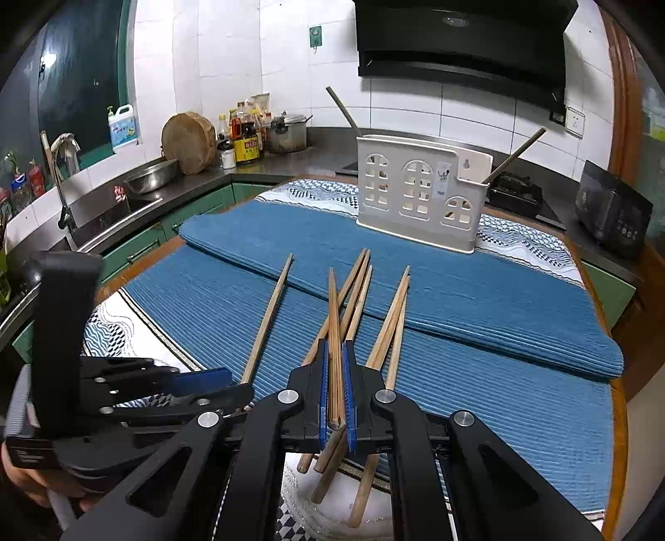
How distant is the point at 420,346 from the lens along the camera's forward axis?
0.224 metres

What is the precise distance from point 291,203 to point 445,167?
315 millimetres

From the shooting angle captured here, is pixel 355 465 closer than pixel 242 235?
Yes

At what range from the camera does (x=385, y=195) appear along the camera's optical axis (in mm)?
351

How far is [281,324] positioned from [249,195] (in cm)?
80.9

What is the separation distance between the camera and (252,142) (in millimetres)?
955

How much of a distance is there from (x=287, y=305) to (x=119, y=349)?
0.714 ft

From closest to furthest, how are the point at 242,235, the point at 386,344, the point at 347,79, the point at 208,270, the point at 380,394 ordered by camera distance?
the point at 380,394
the point at 386,344
the point at 208,270
the point at 242,235
the point at 347,79

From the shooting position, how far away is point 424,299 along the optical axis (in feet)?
0.861

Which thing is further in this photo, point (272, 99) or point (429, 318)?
point (272, 99)

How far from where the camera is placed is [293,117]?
1018 mm

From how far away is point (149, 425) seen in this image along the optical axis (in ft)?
0.294

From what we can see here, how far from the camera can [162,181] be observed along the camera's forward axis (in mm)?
858

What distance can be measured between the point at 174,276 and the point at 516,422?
0.445 m

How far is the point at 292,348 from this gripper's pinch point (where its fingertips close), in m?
0.110

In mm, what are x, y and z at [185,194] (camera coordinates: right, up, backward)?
(-510, 310, -751)

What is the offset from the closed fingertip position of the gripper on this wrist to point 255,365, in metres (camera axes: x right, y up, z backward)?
(-0.069, -0.037, -0.085)

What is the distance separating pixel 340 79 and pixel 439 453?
4.414ft

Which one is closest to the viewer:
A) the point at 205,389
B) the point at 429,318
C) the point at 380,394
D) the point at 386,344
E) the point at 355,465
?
the point at 380,394

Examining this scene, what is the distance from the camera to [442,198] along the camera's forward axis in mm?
306

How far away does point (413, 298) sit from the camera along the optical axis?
264 millimetres

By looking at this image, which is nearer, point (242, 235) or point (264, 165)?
point (242, 235)

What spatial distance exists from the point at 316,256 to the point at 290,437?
0.923 feet

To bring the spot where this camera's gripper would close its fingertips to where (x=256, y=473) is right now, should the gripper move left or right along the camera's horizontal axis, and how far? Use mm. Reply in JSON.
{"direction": "left", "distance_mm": 19}

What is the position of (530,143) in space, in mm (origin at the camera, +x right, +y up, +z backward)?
(226, 158, -191)

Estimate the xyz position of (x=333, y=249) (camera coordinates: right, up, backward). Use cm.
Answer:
(0.3, 4.6, -34.7)

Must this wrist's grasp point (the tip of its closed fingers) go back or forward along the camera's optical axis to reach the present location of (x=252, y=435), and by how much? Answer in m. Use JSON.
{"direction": "back", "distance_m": 0.068}
